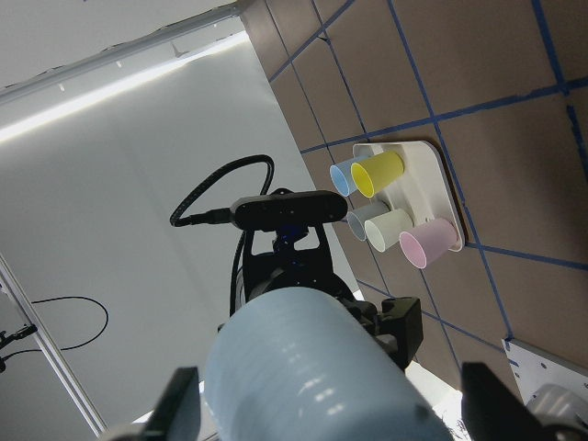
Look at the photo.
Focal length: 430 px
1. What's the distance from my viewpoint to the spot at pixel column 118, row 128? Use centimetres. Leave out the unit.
178.9
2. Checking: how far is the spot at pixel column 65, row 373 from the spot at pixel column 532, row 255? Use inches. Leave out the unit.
49.0
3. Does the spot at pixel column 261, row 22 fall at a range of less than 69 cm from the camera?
no
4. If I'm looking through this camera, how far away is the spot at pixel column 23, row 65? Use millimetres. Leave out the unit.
1147
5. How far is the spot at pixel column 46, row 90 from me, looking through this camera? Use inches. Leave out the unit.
48.1
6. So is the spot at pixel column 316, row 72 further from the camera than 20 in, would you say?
yes
